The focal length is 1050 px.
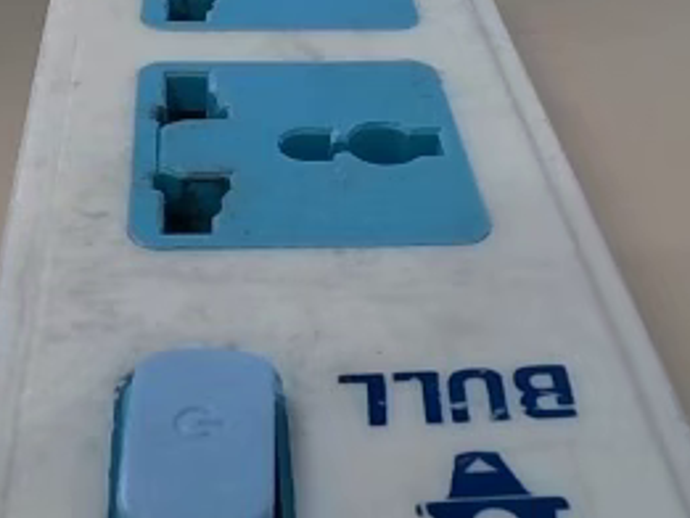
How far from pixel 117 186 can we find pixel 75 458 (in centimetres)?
3.3

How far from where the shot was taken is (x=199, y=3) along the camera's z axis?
131mm

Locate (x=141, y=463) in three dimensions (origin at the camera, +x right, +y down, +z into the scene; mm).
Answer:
(-13, 13, 66)

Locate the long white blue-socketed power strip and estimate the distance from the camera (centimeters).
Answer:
(310, 220), 9.3 centimeters

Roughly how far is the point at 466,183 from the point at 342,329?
0.025 metres

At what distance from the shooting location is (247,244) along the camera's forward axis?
9.0cm

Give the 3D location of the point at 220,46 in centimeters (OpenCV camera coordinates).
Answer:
(-1.4, -2.4, 11.9)

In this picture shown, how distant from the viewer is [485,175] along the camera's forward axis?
0.102m

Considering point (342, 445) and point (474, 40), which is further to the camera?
point (474, 40)

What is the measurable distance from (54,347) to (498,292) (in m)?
0.036

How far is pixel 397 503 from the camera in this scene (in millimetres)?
69

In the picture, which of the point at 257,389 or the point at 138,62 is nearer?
the point at 257,389

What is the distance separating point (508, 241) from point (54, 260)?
39 millimetres

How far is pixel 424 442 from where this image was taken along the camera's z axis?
0.241 ft

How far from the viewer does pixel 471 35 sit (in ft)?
0.413

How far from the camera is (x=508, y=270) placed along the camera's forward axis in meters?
0.089

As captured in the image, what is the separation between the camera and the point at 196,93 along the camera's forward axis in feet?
0.373
